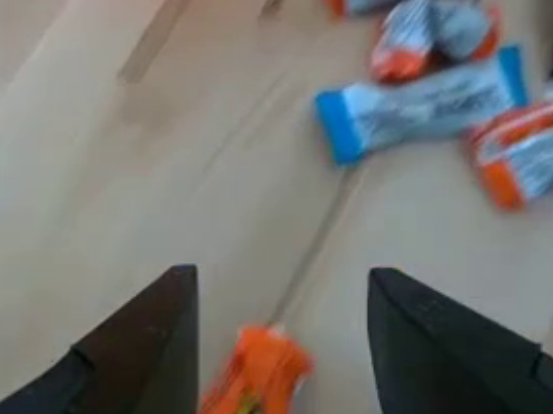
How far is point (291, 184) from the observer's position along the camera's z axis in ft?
0.975

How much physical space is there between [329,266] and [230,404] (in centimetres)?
7.1

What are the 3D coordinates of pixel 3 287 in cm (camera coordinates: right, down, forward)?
(-12.2, 3.6, 28.9)

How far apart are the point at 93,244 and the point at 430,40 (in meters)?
0.171

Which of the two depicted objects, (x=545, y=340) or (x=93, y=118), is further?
(x=93, y=118)

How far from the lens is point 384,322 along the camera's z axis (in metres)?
0.098

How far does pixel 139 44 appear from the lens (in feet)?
1.029

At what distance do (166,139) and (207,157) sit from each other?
2.1 centimetres

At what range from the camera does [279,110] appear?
1.001ft

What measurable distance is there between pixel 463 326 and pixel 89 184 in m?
0.241

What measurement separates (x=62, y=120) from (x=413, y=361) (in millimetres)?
255

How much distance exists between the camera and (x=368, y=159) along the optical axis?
0.982 feet

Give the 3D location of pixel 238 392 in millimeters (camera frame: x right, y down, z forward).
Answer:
(-16, 73, 266)

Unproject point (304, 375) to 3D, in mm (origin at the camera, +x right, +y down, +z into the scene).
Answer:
(11, 68, 276)

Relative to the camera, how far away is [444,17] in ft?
0.946

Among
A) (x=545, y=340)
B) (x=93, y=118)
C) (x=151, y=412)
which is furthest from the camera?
(x=93, y=118)

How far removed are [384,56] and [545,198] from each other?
9.2 cm

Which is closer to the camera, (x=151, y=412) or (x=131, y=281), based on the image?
(x=151, y=412)

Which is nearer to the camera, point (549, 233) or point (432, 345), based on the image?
point (432, 345)

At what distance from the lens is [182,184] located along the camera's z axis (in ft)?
0.978

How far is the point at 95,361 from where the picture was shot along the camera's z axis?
0.071 metres

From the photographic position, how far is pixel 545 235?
0.954ft

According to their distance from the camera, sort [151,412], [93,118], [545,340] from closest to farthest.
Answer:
[151,412] < [545,340] < [93,118]
